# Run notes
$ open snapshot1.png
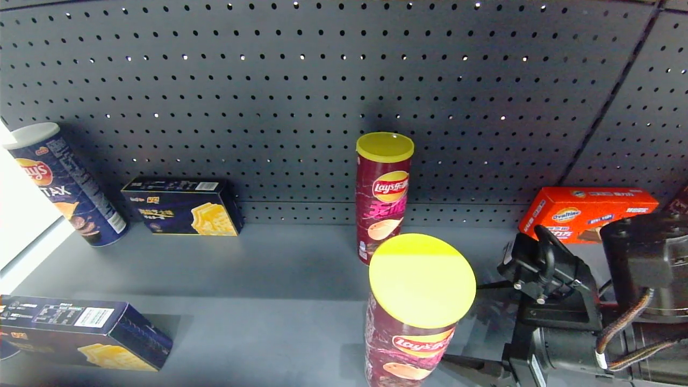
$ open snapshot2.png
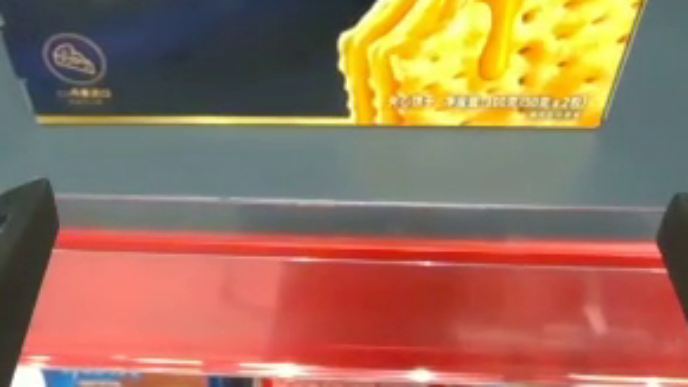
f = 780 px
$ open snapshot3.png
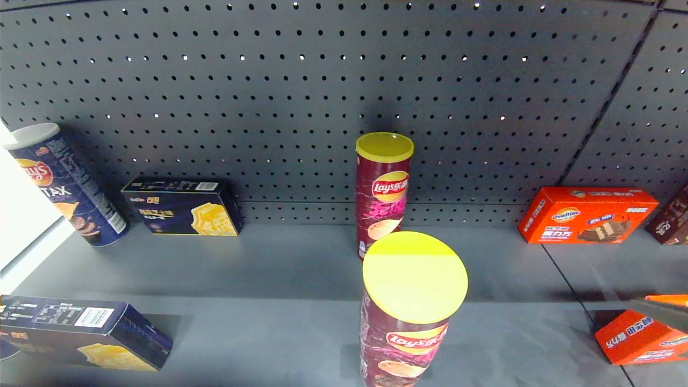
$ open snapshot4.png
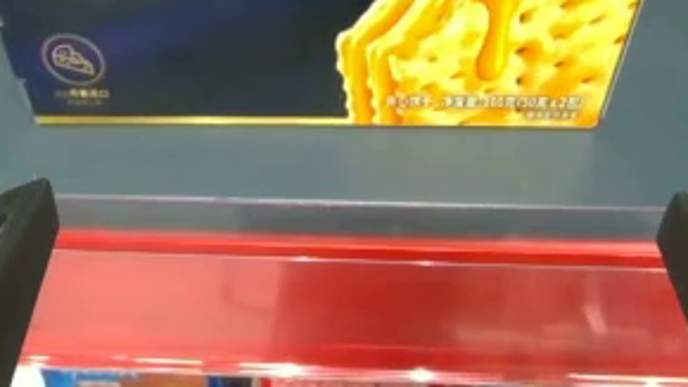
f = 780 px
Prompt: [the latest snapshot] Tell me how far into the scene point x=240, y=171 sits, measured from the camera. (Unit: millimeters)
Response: 205 millimeters

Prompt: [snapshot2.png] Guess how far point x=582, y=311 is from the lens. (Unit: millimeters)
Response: 197 millimeters

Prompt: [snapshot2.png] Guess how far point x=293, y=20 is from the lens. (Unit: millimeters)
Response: 192 millimeters

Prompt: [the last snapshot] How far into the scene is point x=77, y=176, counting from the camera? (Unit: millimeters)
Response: 202 millimeters

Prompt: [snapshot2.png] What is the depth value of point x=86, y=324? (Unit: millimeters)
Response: 200 millimeters

